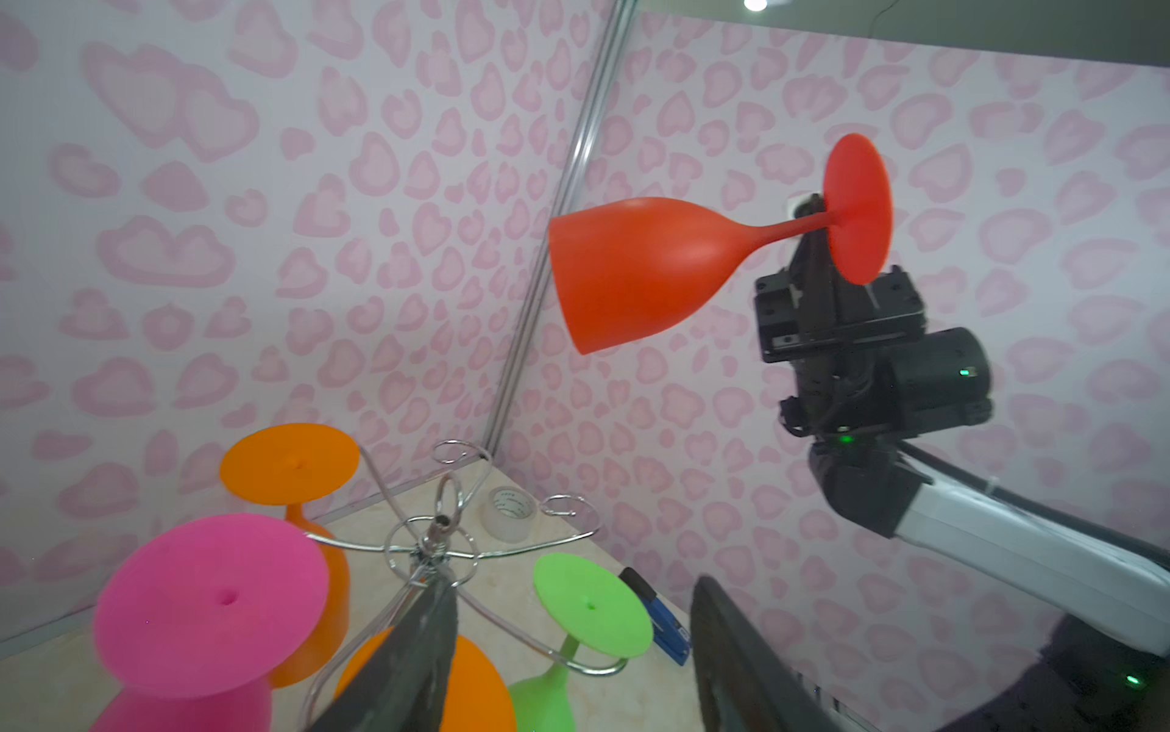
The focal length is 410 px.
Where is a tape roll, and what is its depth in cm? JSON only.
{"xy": [509, 509], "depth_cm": 81.8}
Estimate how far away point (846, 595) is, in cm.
68.5
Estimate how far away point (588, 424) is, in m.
0.90
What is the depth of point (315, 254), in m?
0.52
